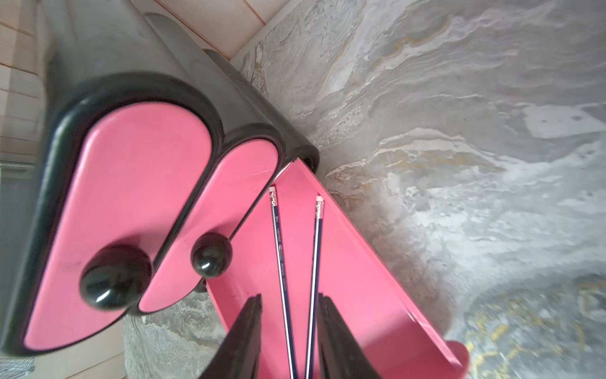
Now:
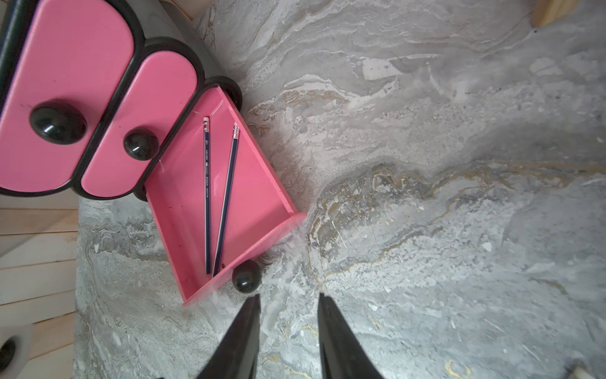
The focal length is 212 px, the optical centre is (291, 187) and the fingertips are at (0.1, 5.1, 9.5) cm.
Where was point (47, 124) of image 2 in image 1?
[103, 289]
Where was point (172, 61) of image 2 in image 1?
[253, 151]
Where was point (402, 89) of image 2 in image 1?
out of view
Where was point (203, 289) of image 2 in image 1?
out of view
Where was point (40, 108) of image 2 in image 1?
[94, 269]
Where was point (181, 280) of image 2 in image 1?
out of view
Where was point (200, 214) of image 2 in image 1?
[277, 310]
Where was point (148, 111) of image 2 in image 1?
[219, 213]
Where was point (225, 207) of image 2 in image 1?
[314, 308]
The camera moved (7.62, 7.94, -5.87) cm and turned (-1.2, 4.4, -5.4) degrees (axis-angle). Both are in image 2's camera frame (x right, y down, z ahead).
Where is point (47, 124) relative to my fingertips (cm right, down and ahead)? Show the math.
Match in image 1: (103, 289)
Lens distortion: small
With the camera's turn undone = (103, 289) rotated by (1.2, -4.4, 5.4) degrees = (64, 271)
Disparity in y = 271 - 124 = 147 px
Pixels from centre = 271 - 187 = 84 px
Depth = (focal length * move down - pixels from centre * move ahead) / disparity = (212 * 7.94 - 84 * (-5.87)) / 147 = (1683.28 - (-493.08)) / 147 = 2176.36 / 147 = 14.8 cm
Right of the camera ~ -17.1 cm
Down from the camera ~ -4.1 cm
Offset = (right, down, depth) - fingertips = (-17.1, -4.1, 14.8) - (0.1, 5.1, 9.5) = (-17.2, -9.2, 5.3) cm
Between the fingers? no
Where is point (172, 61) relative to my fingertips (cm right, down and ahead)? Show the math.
Match in image 1: (253, 151)
Lens distortion: small, but non-square pixels can throw off triangulation
Depth by eye ~ 19.3 cm
Right of the camera ~ -10.8 cm
Down from the camera ~ -10.6 cm
Offset = (right, down, depth) - fingertips = (-10.8, -10.6, 19.3) - (0.1, 5.1, 9.5) = (-10.9, -15.7, 9.8) cm
Between the fingers? no
